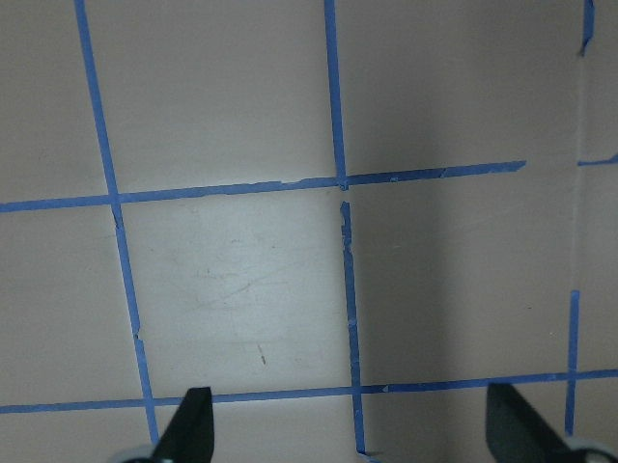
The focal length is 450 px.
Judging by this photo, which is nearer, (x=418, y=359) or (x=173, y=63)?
(x=173, y=63)

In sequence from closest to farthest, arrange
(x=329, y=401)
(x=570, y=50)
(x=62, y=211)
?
(x=570, y=50)
(x=62, y=211)
(x=329, y=401)

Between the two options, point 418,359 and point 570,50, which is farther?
point 418,359

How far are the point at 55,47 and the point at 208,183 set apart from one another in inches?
7.80

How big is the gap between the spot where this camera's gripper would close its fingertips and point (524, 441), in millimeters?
61

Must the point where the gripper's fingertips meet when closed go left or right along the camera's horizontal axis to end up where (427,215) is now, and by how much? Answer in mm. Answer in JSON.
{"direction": "right", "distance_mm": 109}

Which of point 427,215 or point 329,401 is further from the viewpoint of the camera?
point 329,401

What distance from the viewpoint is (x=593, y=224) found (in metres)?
0.466

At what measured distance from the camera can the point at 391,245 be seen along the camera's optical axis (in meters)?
0.476

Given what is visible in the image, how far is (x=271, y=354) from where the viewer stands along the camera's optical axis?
50.6 centimetres

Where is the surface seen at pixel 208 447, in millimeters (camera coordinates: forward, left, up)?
(140, 32, -67)

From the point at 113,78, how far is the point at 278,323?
306 millimetres

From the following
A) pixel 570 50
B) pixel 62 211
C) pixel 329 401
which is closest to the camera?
pixel 570 50

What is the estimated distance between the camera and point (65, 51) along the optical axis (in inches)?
17.40

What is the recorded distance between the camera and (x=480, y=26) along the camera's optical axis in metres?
0.429

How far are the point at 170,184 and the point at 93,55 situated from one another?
145mm

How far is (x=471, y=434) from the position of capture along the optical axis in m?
0.521

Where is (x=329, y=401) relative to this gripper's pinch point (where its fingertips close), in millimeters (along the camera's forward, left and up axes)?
(356, -8, -137)

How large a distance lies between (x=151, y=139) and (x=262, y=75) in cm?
13.1

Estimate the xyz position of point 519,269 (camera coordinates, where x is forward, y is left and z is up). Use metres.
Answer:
(0.478, -0.223, -0.039)

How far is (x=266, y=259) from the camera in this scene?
483 millimetres

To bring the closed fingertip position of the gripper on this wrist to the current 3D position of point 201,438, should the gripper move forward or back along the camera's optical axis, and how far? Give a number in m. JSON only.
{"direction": "back", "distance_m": 0.028}

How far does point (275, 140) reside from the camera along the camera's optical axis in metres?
0.456

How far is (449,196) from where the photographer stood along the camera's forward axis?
464 millimetres

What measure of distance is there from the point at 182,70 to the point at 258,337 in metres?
0.292

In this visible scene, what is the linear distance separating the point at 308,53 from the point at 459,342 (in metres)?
0.347

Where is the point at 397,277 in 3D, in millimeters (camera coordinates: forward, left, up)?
(483, -93, -48)
